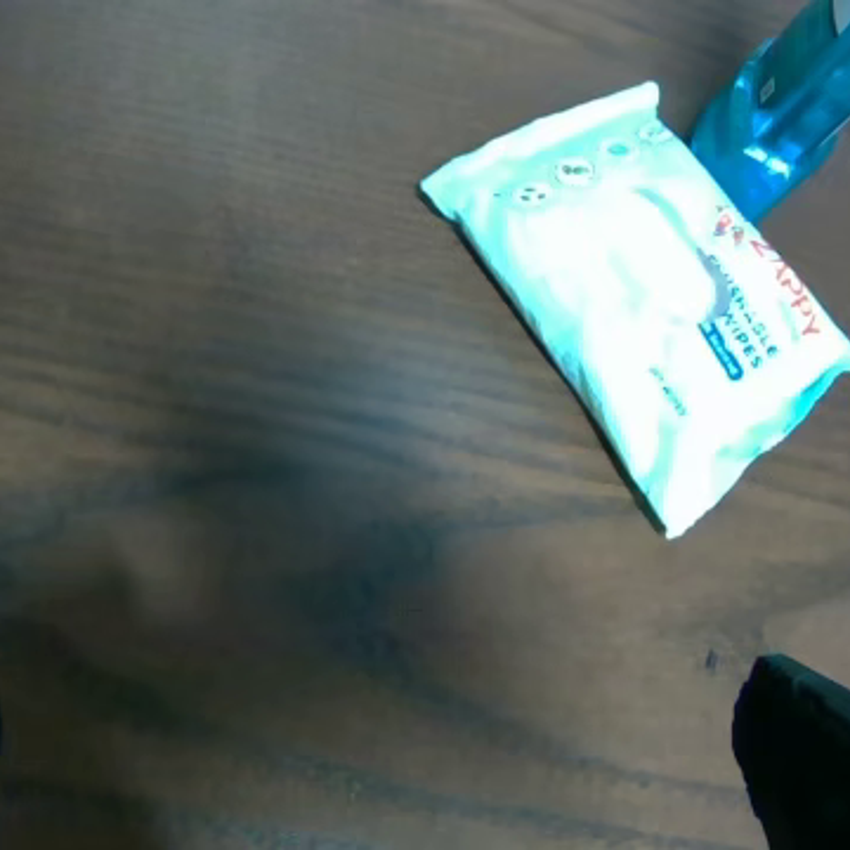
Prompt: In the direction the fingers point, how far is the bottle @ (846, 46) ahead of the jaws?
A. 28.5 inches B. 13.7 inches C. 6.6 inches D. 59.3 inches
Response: C

